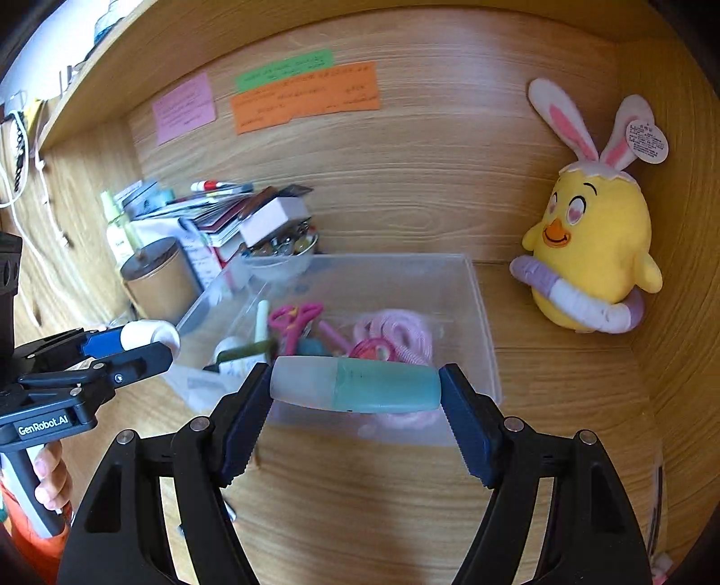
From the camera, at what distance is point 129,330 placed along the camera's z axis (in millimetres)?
151

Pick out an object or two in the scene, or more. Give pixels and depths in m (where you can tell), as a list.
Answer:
- bin (482, 326): 0.180 m
- yellow plush chick (590, 251): 0.175 m
- pink cord (396, 335)

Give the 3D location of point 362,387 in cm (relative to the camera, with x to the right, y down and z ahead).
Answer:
(0.3, 3.4, 10.4)

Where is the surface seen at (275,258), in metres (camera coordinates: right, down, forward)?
(-0.087, -0.043, 0.293)

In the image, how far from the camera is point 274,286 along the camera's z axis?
1.096 feet

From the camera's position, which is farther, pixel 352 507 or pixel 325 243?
pixel 325 243

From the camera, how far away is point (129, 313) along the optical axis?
377mm

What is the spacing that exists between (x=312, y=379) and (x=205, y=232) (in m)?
0.294

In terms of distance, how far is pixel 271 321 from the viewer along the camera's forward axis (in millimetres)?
297

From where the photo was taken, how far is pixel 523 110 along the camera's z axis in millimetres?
224

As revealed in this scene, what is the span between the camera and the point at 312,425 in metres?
0.204

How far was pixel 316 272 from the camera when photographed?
295mm

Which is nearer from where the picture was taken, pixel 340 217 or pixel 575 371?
pixel 575 371

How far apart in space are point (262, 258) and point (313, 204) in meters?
0.131

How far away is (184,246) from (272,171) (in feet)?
0.541

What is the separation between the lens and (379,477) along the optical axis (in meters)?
0.174

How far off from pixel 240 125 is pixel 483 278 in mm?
404

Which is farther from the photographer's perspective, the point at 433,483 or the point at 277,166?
the point at 277,166
